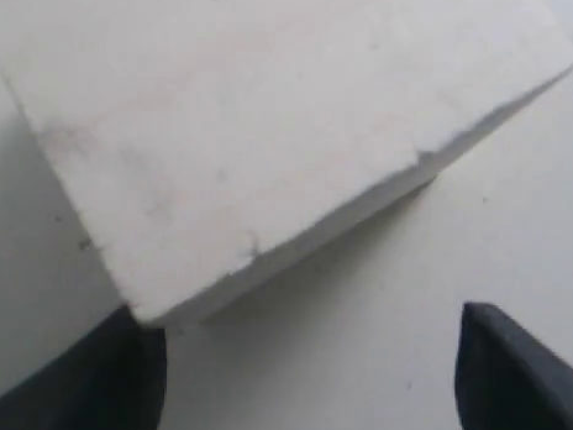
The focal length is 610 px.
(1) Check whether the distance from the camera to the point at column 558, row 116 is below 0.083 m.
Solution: No
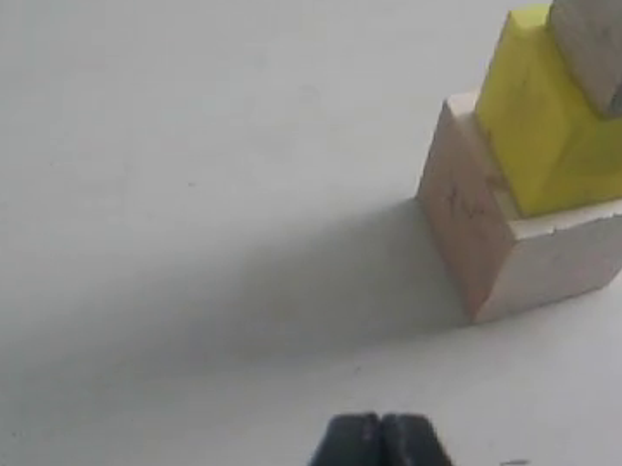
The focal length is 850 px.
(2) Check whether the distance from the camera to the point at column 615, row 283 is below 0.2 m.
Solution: No
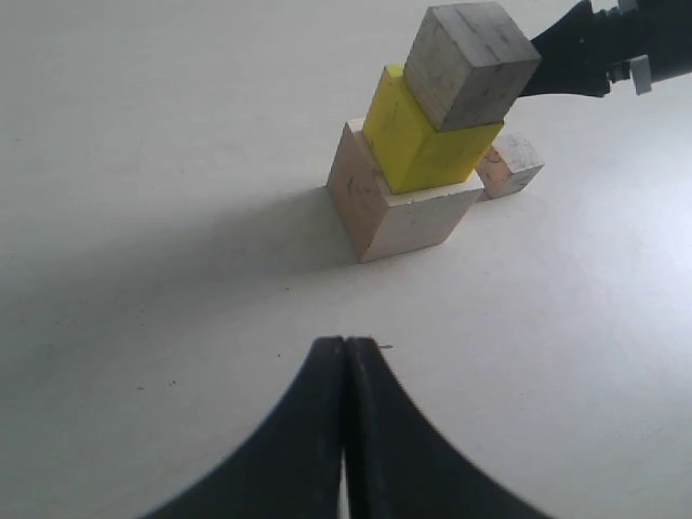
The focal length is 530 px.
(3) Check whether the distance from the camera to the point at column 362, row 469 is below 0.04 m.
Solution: No
